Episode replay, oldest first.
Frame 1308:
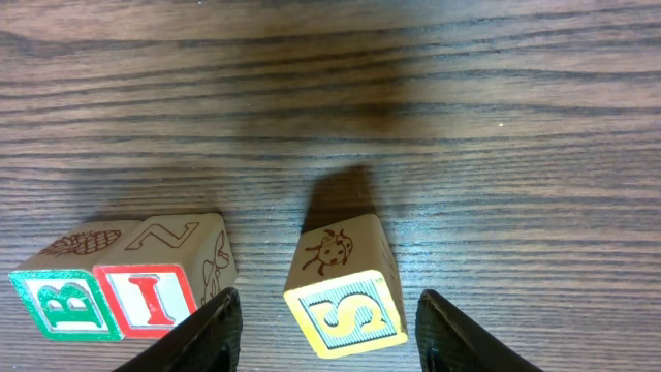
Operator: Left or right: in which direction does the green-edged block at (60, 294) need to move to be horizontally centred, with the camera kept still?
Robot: right
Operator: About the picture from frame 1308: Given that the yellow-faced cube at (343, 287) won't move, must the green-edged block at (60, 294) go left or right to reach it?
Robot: right
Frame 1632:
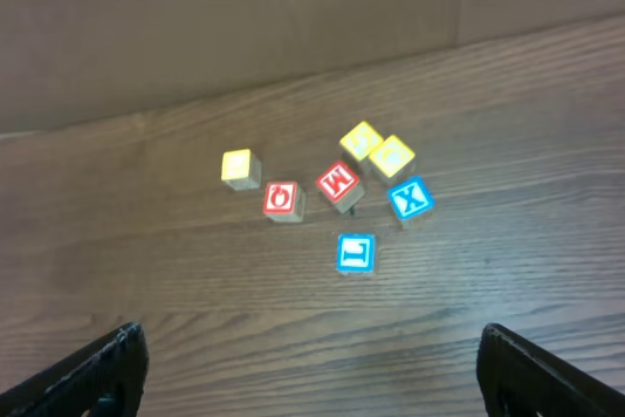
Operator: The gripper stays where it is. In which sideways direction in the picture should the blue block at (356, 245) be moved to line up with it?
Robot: left
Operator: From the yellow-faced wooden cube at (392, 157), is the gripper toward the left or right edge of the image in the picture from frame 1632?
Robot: left
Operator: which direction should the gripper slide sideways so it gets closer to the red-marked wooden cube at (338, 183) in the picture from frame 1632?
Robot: right
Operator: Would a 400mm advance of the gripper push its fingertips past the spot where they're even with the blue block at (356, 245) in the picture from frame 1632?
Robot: yes
